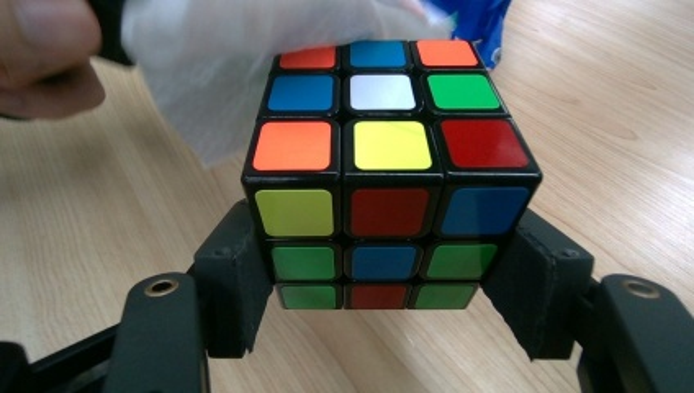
sensor-to-scrambled puzzle cube at (385, 176) distance: 6.6 cm.
the spot at pixel (660, 352)/the spot at pixel (426, 334) farther from lens: The spot at pixel (426, 334).
straight-line distance the scrambled puzzle cube at (385, 176) to the spot at pixel (468, 31): 25.3 cm.
the spot at pixel (516, 298) distance to camera: 7.7 cm.
the spot at pixel (468, 31) observed depth: 27.0 cm.
the spot at pixel (82, 126) camera range: 22.2 cm.
